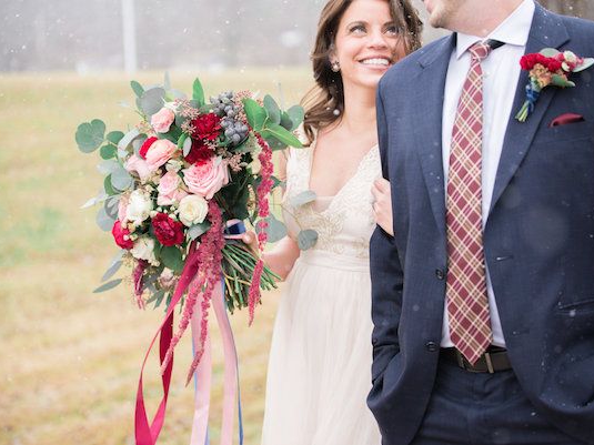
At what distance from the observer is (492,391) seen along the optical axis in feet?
7.32

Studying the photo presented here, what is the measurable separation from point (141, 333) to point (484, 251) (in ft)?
23.8

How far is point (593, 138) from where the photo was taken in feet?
7.02

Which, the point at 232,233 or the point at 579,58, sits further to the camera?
the point at 232,233

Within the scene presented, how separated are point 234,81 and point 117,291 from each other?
3144 mm

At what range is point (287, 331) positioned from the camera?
10.9 feet

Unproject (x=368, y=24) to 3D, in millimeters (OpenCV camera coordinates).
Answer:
(254, -707, 3348)

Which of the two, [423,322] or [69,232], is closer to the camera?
[423,322]

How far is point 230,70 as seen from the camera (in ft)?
39.5

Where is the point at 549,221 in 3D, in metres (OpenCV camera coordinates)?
(0.58, 0.00, 2.16)

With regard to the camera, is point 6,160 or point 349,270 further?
point 6,160

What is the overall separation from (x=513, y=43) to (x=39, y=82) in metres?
10.2

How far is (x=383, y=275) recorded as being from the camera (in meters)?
2.57

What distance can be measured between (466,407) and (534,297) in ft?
1.04

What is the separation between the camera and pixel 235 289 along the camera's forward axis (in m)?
2.89

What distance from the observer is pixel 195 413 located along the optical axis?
2997mm

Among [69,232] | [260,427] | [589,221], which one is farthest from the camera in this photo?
[69,232]

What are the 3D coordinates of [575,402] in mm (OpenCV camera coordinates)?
(643, 415, 2160)

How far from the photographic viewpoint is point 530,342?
2.16m

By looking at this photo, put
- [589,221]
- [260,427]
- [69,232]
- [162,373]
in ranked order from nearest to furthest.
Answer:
1. [589,221]
2. [162,373]
3. [260,427]
4. [69,232]

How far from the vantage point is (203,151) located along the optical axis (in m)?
2.73

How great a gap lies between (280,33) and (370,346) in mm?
9532

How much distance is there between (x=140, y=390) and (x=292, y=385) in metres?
0.60
